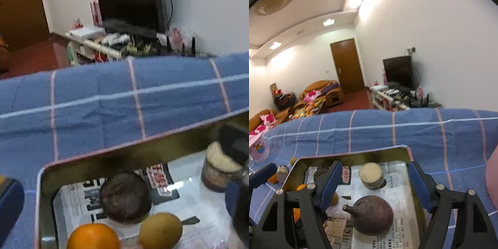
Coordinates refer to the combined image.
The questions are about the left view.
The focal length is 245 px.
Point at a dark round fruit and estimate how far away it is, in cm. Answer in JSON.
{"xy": [127, 198], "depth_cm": 16.4}
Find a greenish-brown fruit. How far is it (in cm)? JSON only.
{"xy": [161, 231], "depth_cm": 13.9}
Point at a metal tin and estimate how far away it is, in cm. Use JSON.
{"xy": [47, 198], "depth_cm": 16.4}
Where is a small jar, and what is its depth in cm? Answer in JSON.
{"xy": [218, 168], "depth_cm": 16.8}
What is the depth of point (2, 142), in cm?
24.6
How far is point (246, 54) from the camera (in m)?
0.263
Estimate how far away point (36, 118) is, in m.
0.251
